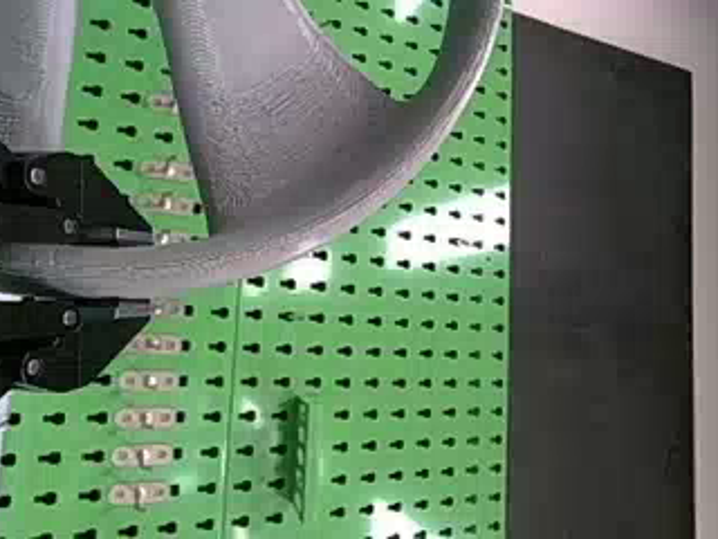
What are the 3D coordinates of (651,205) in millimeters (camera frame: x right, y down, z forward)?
(694, -152, 1162)

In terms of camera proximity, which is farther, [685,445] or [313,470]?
[685,445]

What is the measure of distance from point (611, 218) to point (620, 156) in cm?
15.5

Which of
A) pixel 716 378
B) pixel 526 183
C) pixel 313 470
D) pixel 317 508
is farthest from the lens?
pixel 716 378

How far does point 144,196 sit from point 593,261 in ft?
2.98

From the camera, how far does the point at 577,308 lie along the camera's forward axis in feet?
3.41

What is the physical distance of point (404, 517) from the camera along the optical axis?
30.22 inches

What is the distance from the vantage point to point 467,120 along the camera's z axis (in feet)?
2.92

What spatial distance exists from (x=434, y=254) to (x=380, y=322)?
0.15 m

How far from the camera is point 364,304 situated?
0.78 metres

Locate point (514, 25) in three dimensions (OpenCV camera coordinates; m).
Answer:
(0.328, -0.514, 1.029)

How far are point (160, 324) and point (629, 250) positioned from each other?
1.01m

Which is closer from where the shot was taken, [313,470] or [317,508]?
[313,470]

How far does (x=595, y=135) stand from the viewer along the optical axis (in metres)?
1.10

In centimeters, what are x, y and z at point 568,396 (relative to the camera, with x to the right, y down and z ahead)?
(43.3, 26.3, 100.7)

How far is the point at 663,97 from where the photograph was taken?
3.971 ft

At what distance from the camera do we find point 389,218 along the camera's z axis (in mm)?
810

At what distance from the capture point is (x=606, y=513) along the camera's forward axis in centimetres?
101.9

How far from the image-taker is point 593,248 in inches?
42.26

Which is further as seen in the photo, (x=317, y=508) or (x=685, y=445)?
(x=685, y=445)

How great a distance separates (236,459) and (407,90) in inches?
25.78

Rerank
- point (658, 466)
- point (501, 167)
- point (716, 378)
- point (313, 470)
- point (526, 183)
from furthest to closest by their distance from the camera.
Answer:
point (716, 378)
point (658, 466)
point (526, 183)
point (501, 167)
point (313, 470)

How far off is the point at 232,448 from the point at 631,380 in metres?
0.89
